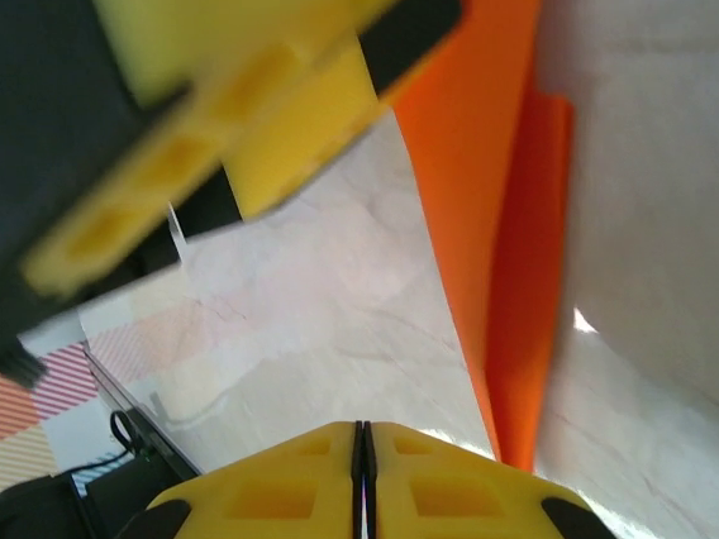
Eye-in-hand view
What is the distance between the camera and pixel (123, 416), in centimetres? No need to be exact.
47 cm
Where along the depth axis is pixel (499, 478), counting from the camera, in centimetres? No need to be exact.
7 cm
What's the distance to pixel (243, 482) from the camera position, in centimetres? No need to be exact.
7 cm
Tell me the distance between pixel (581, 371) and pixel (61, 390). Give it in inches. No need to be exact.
28 in
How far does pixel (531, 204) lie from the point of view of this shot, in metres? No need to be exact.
0.10 m
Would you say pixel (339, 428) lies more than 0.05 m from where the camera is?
yes
